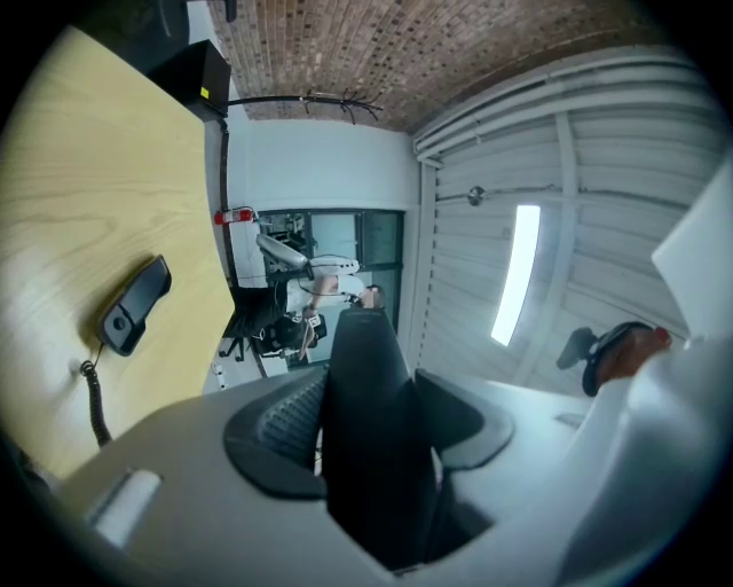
(1) what depth is pixel <513, 308> at
Solution: Around 3.8 feet
(2) Is pixel <292, 358> more remote from the camera than pixel <335, 133>?
Solution: Yes
(3) Depth check: is pixel <399, 291> in front of pixel <368, 158> from the camera's point of view?
Solution: No
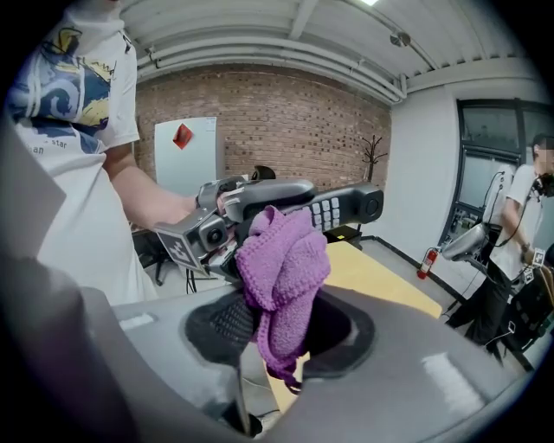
(4) what depth is the black handset at pixel <345, 206> at
Solution: Around 0.5 feet
(5) Is pixel <357, 124> more remote from the camera than pixel <369, 245>?
Solution: No
(6) Depth check: is pixel <284, 295> in front of pixel <302, 101> from the camera's point of view?
Solution: Yes
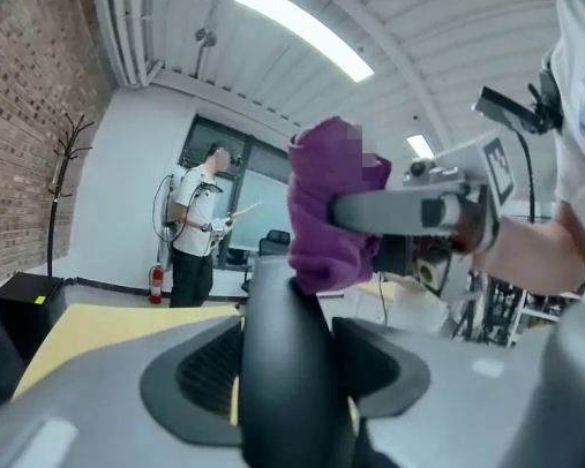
(7) what depth is pixel <227, 208> at
Solution: Around 8.1 feet
(8) Is the cloth at pixel <328, 217> more remote from the camera than pixel <411, 95>?
Solution: No
(9) Depth check: is pixel <143, 227> in front of pixel <407, 151> from the camera's point of view?
Solution: Yes
